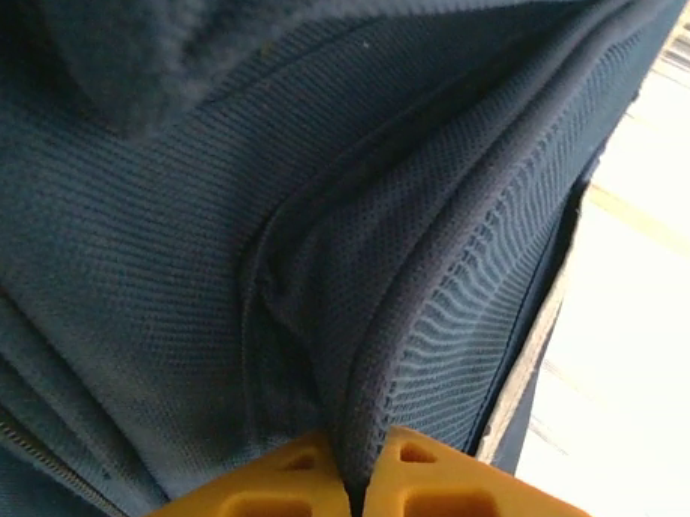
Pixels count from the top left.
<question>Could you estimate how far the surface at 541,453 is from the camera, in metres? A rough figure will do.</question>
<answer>0.74</answer>
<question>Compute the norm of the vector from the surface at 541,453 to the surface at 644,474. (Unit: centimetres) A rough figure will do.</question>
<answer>12</answer>
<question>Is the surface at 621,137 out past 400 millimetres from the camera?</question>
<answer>Yes.</answer>
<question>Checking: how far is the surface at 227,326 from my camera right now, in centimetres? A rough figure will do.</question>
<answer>9</answer>
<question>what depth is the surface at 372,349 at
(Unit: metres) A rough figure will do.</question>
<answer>0.08</answer>
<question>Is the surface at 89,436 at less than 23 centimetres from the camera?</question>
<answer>Yes.</answer>
